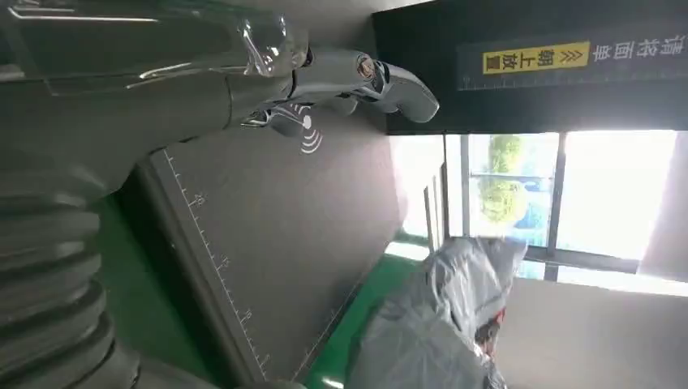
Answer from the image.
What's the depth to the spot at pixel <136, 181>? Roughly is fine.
It's roughly 18 centimetres from the lens.

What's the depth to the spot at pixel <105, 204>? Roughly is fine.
It's roughly 18 centimetres from the lens.

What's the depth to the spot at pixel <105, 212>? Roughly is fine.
It's roughly 18 centimetres from the lens.

